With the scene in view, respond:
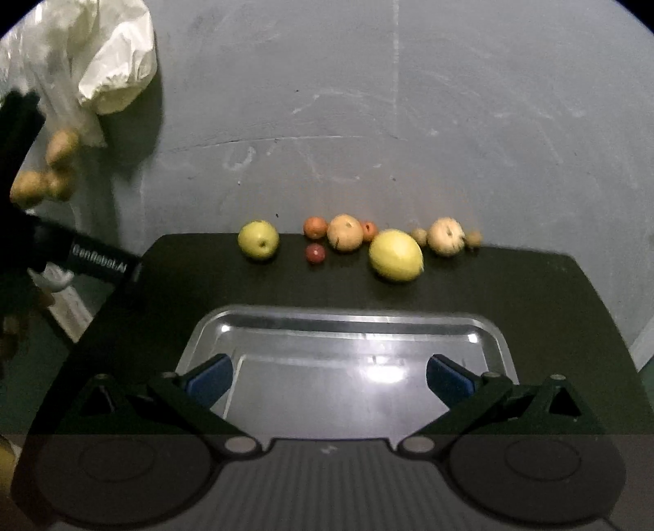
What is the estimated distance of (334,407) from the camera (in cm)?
21.7

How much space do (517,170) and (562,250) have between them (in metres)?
0.170

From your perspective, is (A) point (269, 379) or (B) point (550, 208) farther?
(B) point (550, 208)

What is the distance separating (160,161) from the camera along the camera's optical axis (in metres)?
0.380

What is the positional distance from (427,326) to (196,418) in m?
0.234

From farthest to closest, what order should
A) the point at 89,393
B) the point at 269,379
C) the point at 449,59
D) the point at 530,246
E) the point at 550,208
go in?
the point at 530,246 → the point at 550,208 → the point at 449,59 → the point at 269,379 → the point at 89,393

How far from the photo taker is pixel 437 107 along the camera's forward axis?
0.305 metres

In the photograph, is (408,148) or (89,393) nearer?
(89,393)

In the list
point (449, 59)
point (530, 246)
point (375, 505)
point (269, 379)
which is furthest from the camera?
point (530, 246)

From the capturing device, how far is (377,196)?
389 mm

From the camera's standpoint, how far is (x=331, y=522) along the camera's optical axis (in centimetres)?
3.4

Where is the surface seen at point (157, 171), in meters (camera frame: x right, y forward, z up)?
(-0.273, 0.391, 0.168)

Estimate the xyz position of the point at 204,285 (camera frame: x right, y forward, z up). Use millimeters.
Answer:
(-145, 318, -6)

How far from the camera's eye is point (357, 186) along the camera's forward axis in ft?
1.257

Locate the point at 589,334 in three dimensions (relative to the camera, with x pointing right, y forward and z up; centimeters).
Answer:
(29.6, 25.4, -6.4)

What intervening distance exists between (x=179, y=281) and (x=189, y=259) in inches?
1.67

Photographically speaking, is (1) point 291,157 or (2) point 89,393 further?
(1) point 291,157

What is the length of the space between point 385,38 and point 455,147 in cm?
16.1

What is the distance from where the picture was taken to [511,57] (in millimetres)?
243

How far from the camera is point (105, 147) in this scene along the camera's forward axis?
1.192 feet

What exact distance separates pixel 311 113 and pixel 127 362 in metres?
0.343

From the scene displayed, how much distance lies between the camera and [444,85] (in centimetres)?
28.7

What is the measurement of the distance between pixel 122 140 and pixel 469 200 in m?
0.534
